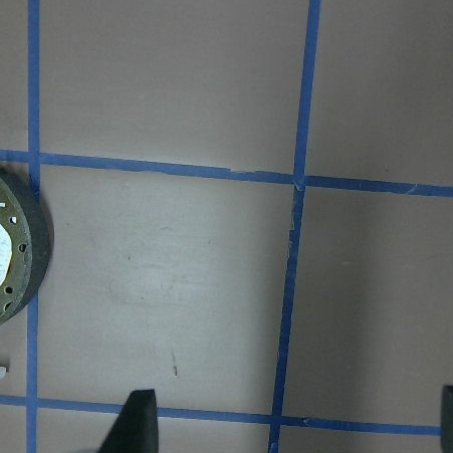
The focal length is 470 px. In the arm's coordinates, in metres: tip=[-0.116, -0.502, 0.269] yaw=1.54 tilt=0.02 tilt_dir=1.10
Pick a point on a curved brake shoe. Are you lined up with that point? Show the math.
Curved brake shoe: at (21, 238)
Spot straight below the gripper: (270, 256)
Offset right in the image ~ -0.219 m
Offset up in the image ~ 0.025 m
Image right, in the arm's axes = (cos(yaw), sin(yaw)) = (cos(1.54), sin(1.54)) = (0.031, 1.000)
Image up, in the arm's axes = (-sin(yaw), cos(yaw)) = (-1.000, 0.031)
Move = offset right * image right + offset up * image up = -0.219 * (0.031, 1.000) + 0.025 * (-1.000, 0.031) = (-0.032, -0.218) m
Goal = tip + move = (-0.116, -0.502) + (-0.032, -0.218) = (-0.148, -0.720) m
Length of the move = sqrt((-0.032)**2 + (-0.218)**2) = 0.220 m
Lined up (within 0.02 m)? 0.220 >= 0.02, so no
